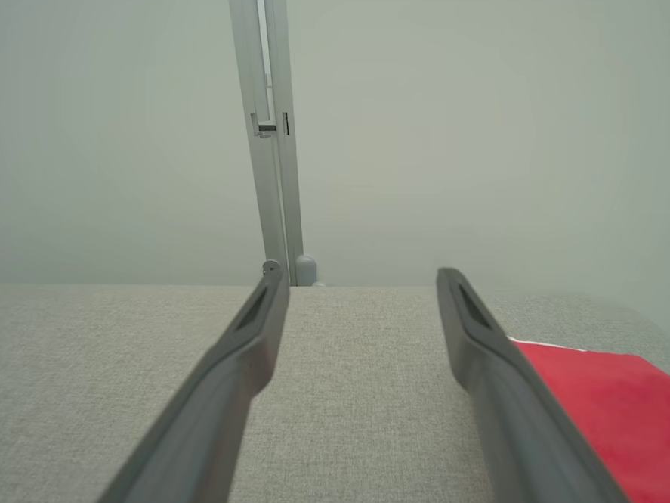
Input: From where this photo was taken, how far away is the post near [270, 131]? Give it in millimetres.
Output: 561
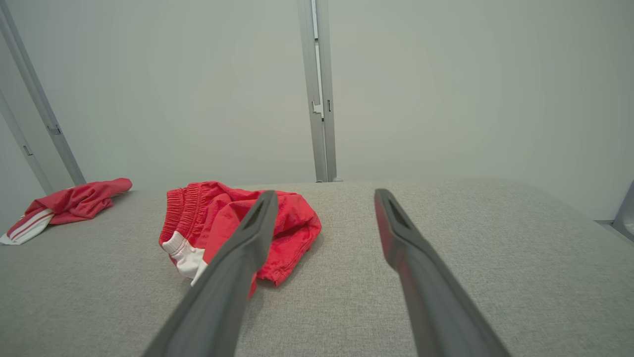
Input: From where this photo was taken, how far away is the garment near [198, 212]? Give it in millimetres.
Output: 280
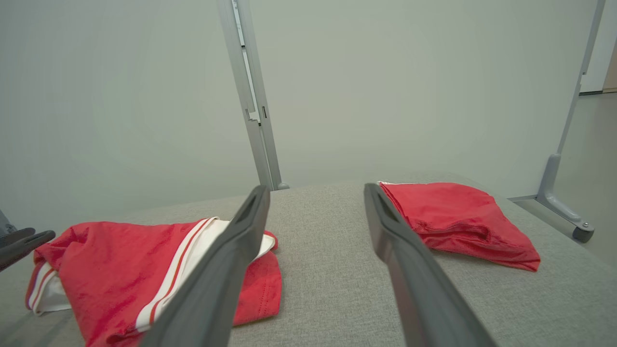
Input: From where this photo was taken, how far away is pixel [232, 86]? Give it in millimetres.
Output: 641
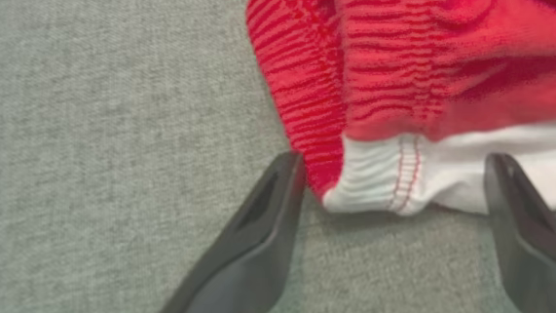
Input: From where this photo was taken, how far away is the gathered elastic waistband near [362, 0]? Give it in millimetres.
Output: 91
